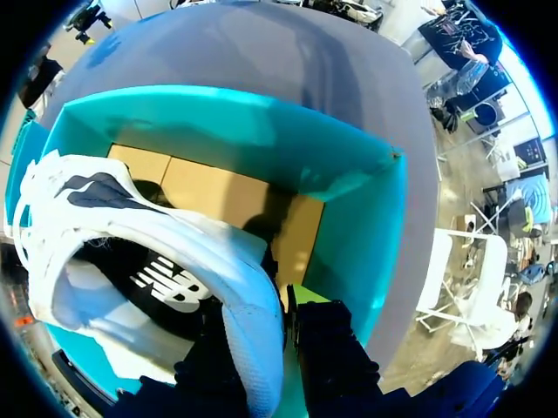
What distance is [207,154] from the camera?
0.18 meters

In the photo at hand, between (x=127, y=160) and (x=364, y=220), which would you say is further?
(x=127, y=160)

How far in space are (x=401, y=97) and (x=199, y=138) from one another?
0.42 metres

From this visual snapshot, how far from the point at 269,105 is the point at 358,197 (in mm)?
97

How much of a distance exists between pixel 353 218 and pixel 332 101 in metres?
0.22

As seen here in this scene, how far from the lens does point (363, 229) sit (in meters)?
0.12

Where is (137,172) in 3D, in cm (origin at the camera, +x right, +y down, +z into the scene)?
(-20.1, -5.8, 20.4)

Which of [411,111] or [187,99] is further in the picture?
[411,111]

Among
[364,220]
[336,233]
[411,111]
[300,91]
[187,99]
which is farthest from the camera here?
[411,111]

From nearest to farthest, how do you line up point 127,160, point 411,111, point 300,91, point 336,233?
point 336,233, point 127,160, point 300,91, point 411,111

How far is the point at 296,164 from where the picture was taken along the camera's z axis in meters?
0.15

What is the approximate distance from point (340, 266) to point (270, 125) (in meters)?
0.12

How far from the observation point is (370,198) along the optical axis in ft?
0.39

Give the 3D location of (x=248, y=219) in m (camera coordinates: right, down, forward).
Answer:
(-0.035, 0.007, 0.214)

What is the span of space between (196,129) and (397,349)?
45.1 centimetres

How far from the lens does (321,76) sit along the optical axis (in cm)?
25.8

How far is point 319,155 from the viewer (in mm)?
124

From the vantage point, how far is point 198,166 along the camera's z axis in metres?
0.21

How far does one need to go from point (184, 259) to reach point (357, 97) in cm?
34.8

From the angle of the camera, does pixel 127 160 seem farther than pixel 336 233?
Yes

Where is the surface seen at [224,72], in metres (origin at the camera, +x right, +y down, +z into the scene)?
(-0.092, -0.243, 0.241)

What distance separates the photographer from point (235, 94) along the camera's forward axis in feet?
0.28

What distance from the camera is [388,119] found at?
26.2 cm
